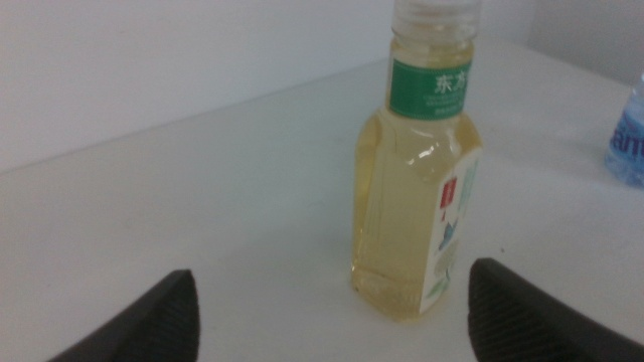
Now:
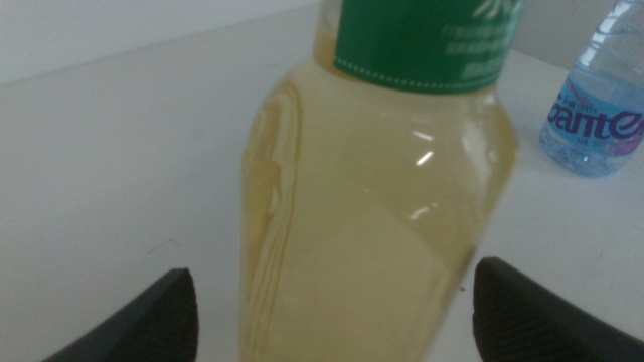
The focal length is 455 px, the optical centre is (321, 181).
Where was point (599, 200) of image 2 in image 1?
out of view
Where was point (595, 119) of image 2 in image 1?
[640, 141]
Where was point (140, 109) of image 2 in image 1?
[304, 126]
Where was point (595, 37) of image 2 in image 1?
[641, 78]
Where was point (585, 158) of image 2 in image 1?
[639, 173]
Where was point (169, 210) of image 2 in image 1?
[318, 191]
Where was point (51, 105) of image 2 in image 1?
[252, 123]
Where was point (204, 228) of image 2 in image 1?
[338, 203]
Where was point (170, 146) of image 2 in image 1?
[321, 151]
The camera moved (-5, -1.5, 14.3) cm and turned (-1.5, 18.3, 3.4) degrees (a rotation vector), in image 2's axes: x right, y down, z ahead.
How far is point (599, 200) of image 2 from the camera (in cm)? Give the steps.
In image 1: out of view, so can't triangulate
Estimated depth ≈ 33.0 cm
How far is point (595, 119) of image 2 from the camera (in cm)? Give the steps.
In image 1: (640, 141)
Lens distortion: small
Without the rotation = (640, 141) rotated by (1.5, -18.3, -3.4) degrees = (456, 123)
Disparity in x = 456 − 595 = -139 px
Pixels from centre = 456 − 321 = 135 px
Depth = (focal length × move right − pixels from centre × move ahead) ÷ disparity = (455 × (-5) − 135 × 14.3) ÷ (-139) = (-2275 − 1930.5) ÷ (-139) = -4205.5 ÷ (-139) = 30.3 cm
